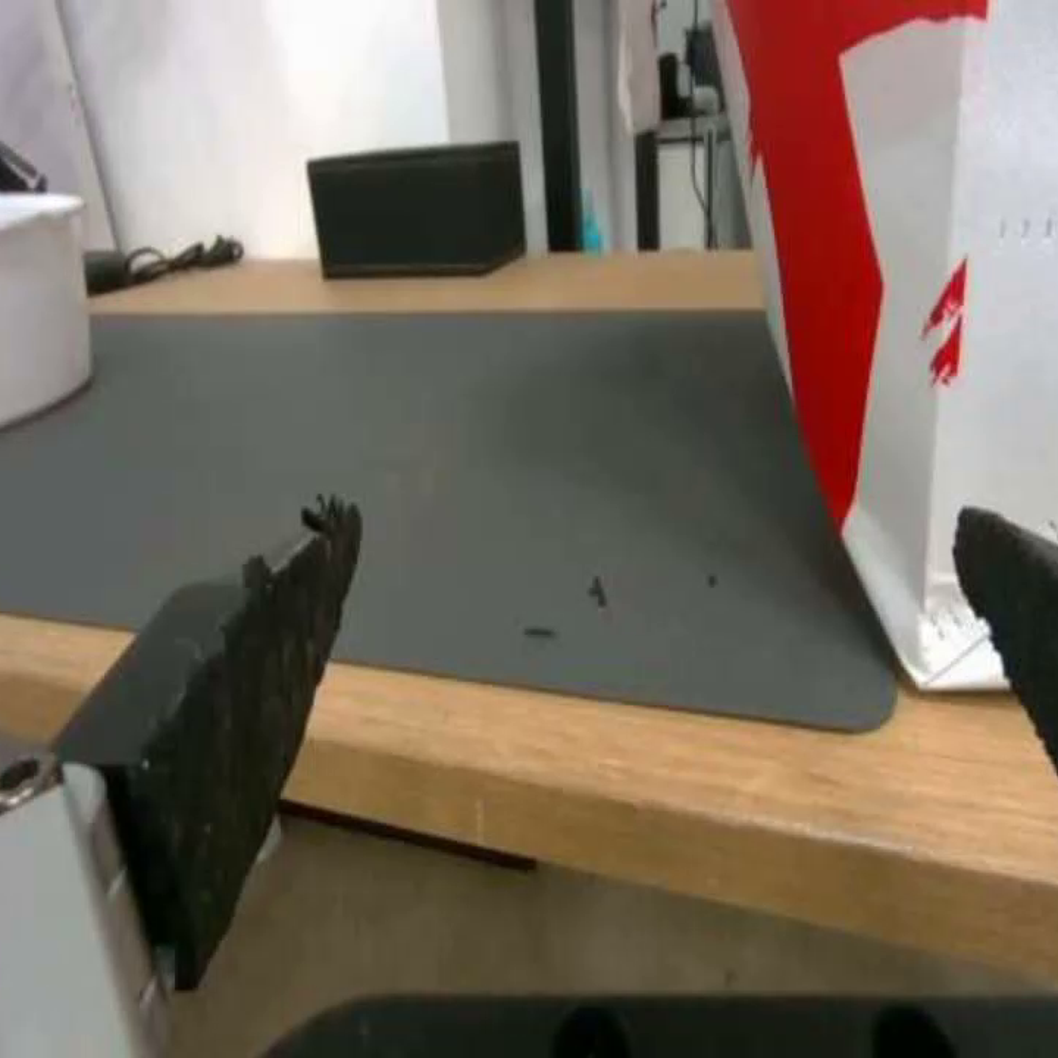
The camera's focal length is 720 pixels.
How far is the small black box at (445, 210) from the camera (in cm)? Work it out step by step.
Physical span ≈ 23.0 cm
Opposite edges: (315, 222), (522, 204)
Span in the image = √((522 − 315)² + (222 − 204)²) = 208 px
Distance = focal length × physical span ÷ span in the image = 720 × 23.0 ÷ 208 = 79.6 cm
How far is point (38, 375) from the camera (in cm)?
48.3
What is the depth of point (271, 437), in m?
0.44
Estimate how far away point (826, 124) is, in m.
0.22
